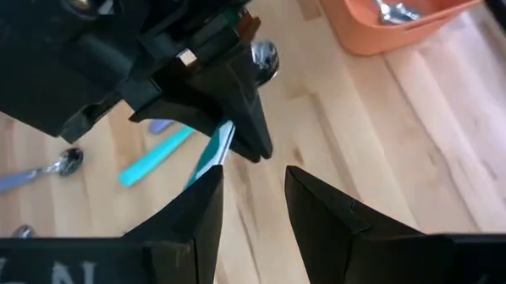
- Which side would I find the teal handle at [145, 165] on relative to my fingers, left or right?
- left
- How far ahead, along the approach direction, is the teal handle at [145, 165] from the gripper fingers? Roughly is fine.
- 7in
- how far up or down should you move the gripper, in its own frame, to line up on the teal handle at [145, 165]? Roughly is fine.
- 4in down
